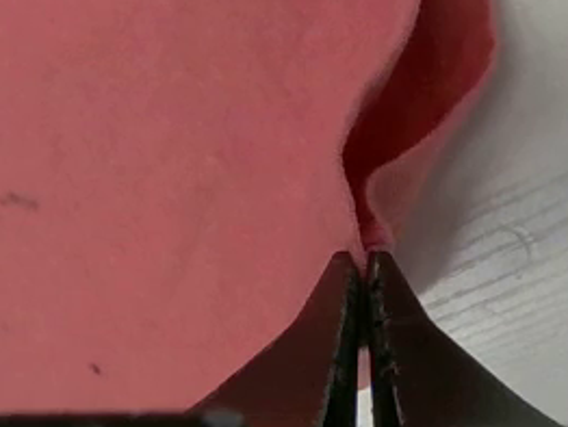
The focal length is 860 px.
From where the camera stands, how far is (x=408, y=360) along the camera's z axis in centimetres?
9.6

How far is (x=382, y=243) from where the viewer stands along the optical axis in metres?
0.181

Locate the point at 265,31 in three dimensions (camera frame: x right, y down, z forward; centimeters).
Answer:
(-0.4, -4.2, 19.4)

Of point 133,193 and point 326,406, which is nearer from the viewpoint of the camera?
point 326,406

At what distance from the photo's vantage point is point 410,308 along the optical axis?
117mm

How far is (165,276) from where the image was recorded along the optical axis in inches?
9.12

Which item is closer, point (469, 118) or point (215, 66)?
point (469, 118)

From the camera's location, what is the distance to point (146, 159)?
0.725 feet

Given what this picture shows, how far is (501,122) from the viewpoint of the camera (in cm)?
17.8

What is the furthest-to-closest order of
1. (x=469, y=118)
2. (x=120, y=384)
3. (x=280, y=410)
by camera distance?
(x=120, y=384), (x=469, y=118), (x=280, y=410)

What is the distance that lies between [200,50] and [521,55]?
0.249 feet

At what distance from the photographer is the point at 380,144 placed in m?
0.180

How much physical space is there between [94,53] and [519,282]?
0.118m

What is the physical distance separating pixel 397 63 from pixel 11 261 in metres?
0.135

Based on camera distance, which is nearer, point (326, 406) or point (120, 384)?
point (326, 406)

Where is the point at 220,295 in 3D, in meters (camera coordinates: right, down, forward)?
(-0.016, 0.021, 0.225)

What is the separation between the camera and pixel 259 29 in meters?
0.195

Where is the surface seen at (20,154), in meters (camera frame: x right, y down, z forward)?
(-0.071, -0.016, 0.240)

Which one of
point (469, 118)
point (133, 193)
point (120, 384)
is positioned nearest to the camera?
point (469, 118)

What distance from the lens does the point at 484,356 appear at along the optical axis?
0.655 ft

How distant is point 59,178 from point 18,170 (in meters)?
0.014

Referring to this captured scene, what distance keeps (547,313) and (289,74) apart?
8.0 cm
